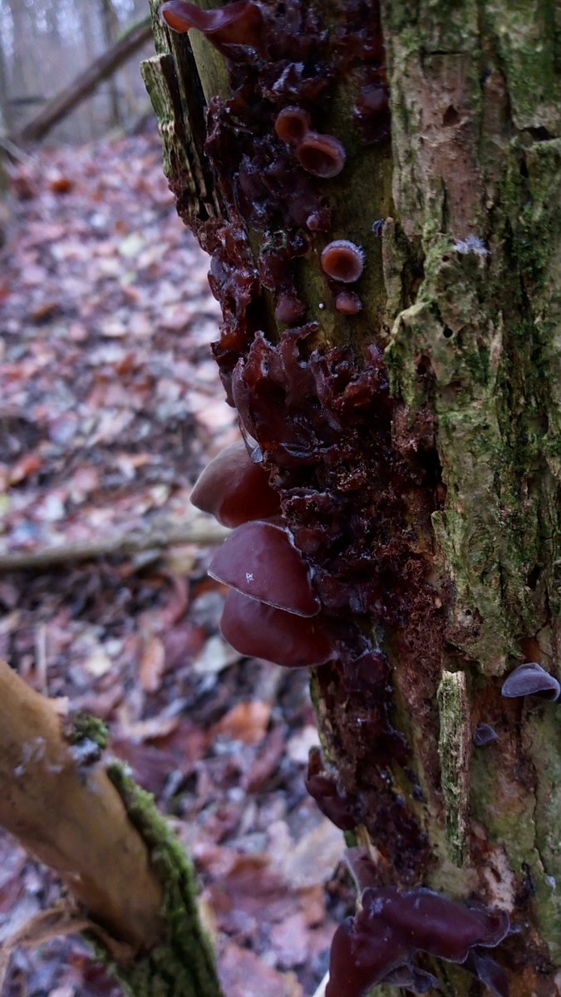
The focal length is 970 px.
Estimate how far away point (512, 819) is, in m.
0.321
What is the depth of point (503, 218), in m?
0.260
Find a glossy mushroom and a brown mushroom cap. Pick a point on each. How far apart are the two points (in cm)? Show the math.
Glossy mushroom: at (266, 567), depth ≈ 32.4 cm
Brown mushroom cap: at (273, 633), depth ≈ 33.9 cm
Offset across the image ≈ 2.4 cm
Depth offset = 33.9 - 32.4 = 1.5 cm
Straight-line distance = sqrt(offset across the image^2 + depth offset^2) = sqrt(2.4^2 + 1.5^2) = 2.8 cm
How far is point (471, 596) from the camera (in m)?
0.292
